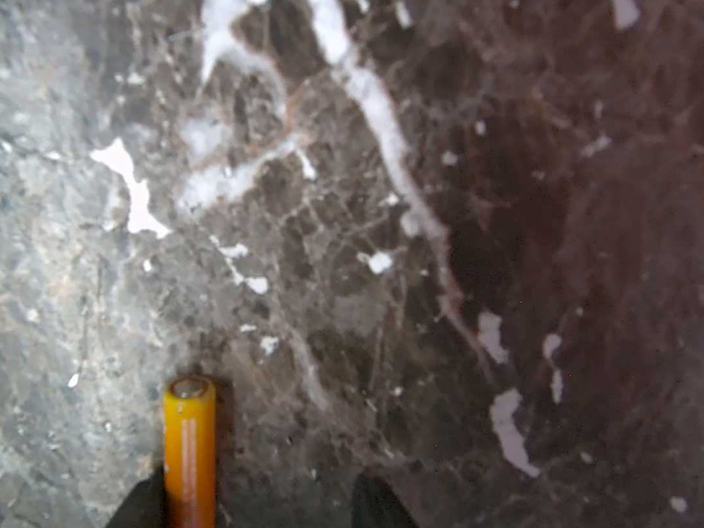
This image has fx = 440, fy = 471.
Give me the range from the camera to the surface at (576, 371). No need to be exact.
11 centimeters
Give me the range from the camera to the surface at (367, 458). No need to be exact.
10 centimeters
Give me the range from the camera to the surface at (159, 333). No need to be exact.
8 centimeters
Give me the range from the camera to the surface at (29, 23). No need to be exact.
7 centimeters
